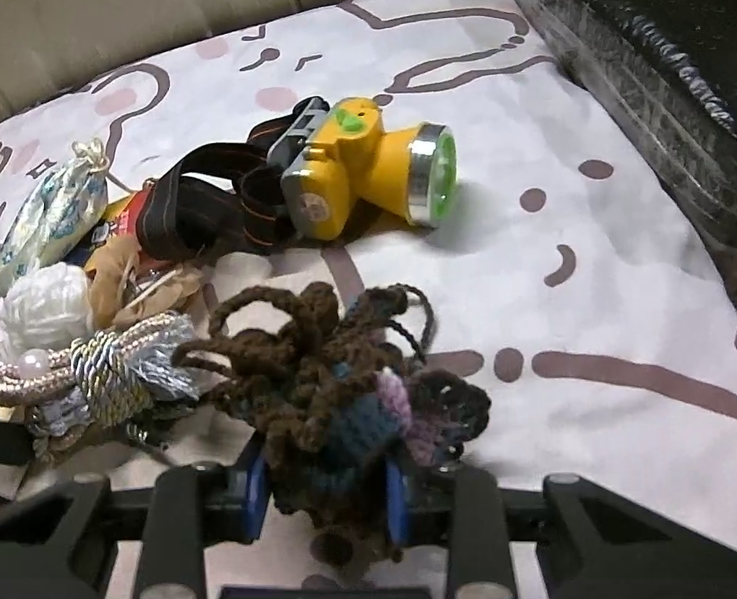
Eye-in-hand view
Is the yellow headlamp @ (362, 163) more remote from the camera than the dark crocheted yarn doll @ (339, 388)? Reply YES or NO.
YES
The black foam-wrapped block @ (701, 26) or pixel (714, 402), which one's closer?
pixel (714, 402)
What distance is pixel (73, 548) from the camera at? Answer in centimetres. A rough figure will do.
6
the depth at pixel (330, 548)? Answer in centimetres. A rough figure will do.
19
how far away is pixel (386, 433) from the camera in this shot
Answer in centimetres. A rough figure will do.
12
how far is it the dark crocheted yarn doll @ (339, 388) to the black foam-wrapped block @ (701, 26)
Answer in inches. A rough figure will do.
12
